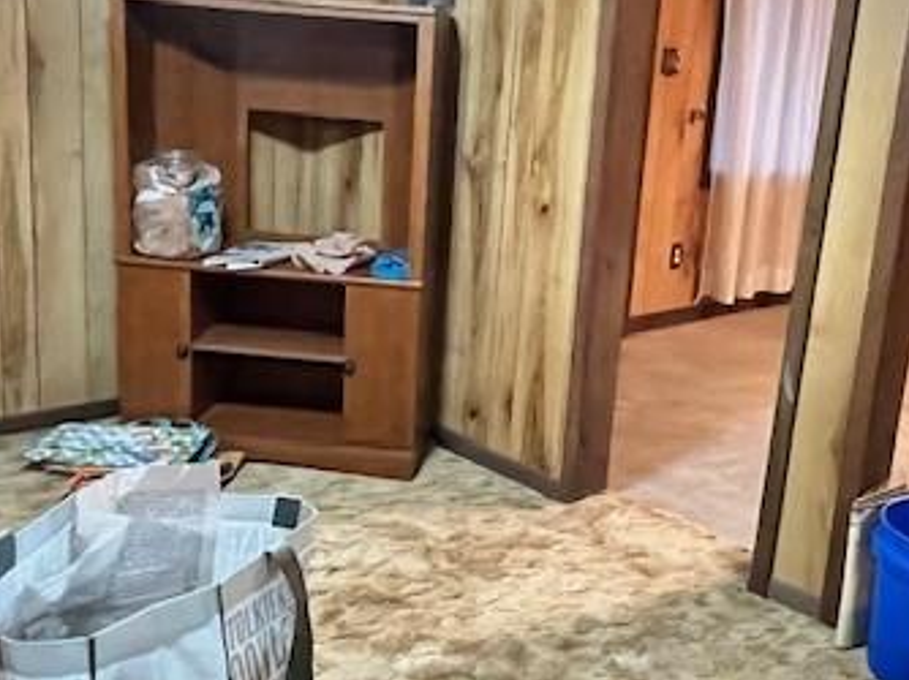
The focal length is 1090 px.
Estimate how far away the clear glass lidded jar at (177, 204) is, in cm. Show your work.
Endpoints: (177, 149), (177, 259)
Real span ~ 31.6 cm
Span in pixels = 259 - 149 = 110 px
Distance = focal length * real span / span in pixels = 1090 * 31.6 / 110 = 313.1 cm
